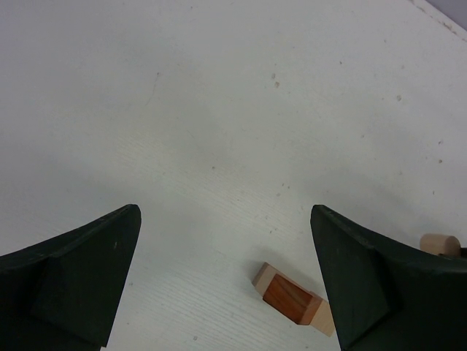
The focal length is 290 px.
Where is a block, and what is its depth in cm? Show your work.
Location: (300, 305)
Endpoints: (286, 316), (304, 289)
Span in pixels = sqrt((304 - 286)^2 + (316 - 289)^2) = 32 px
Physical span: about 3.1 cm
Distance = focal length * physical span / span in pixels = 290 * 3.1 / 32 = 28.1 cm
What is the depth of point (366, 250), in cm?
8.8
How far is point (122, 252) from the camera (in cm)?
12.8
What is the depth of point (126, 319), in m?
0.299
